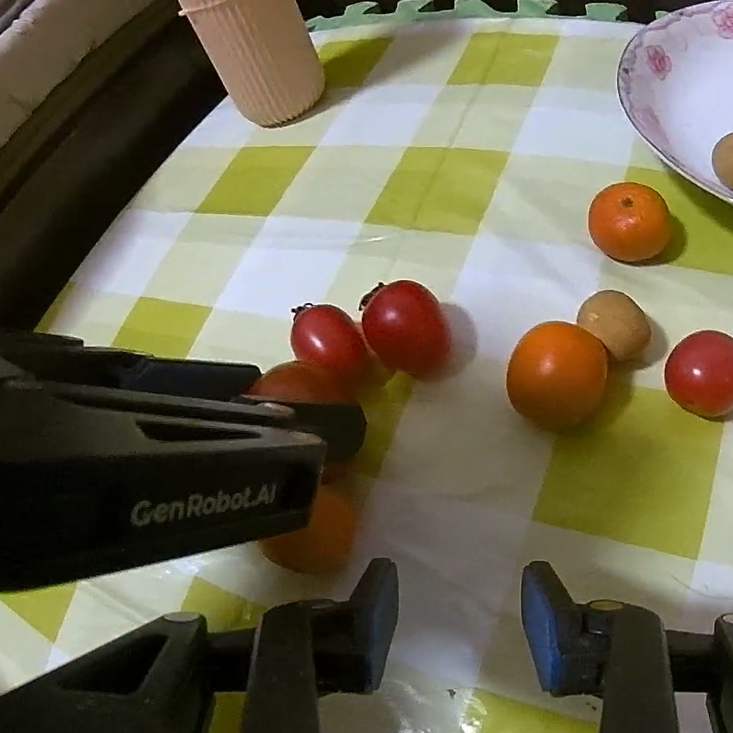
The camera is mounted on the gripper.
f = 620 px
If this shot were displayed mirrored, like a selfie preview, is the tomato at pixel (x=706, y=371) on the right or left of the orange at pixel (x=559, y=364)? Left
Would the orange at pixel (x=559, y=364) have to shift right in the image to move horizontally toward the tomato at pixel (x=706, y=371)? Yes
